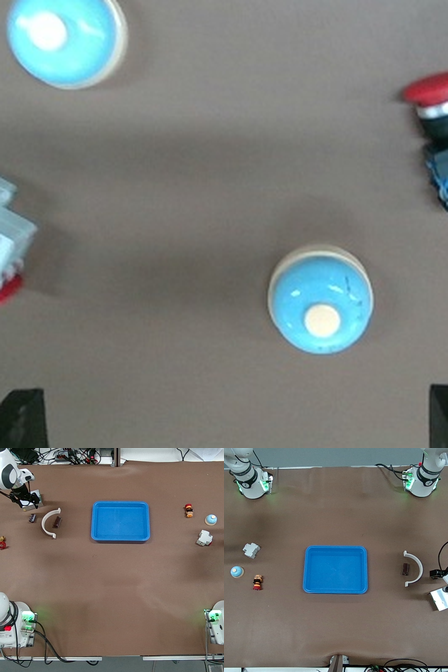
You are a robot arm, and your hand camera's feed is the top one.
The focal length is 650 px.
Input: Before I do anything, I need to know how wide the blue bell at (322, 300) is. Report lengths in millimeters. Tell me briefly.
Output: Just about 62 mm.
